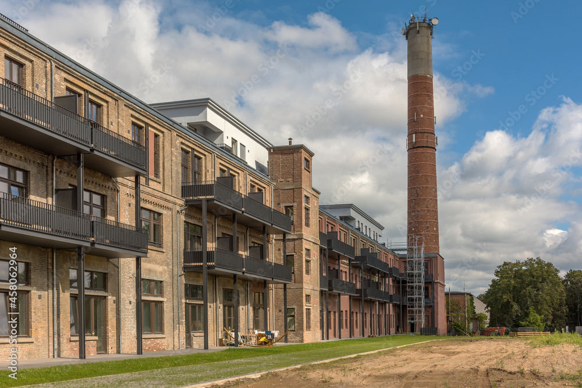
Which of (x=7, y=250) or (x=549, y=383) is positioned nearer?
(x=549, y=383)

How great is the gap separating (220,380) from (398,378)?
4.41 metres

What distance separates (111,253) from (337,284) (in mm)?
28393

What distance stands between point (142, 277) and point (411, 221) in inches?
1945

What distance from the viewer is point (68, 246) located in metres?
19.8

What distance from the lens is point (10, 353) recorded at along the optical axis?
17812mm

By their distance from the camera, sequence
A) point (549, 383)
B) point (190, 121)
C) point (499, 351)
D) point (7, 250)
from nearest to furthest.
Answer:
1. point (549, 383)
2. point (7, 250)
3. point (499, 351)
4. point (190, 121)

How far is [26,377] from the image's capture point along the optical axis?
45.0 feet

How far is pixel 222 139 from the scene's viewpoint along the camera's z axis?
36.3m

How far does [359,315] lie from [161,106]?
1305 inches

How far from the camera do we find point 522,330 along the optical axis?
64375mm

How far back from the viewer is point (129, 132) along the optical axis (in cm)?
2512

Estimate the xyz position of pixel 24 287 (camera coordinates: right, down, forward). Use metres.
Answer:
(-7.83, 2.75, 18.73)

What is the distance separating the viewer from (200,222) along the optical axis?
31016 millimetres

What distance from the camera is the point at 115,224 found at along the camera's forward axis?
23.2 m

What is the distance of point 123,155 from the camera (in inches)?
882

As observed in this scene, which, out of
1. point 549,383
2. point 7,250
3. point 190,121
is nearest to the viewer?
point 549,383

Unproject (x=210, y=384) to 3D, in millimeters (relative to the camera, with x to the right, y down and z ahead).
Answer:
(-1655, 3943, 13172)

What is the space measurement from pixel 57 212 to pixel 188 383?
7.99m

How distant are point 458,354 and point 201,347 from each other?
38.3 ft

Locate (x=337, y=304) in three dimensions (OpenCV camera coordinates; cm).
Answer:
(381, 901, 5172)

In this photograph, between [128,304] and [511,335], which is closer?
[128,304]

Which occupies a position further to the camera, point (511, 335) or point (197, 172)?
point (511, 335)
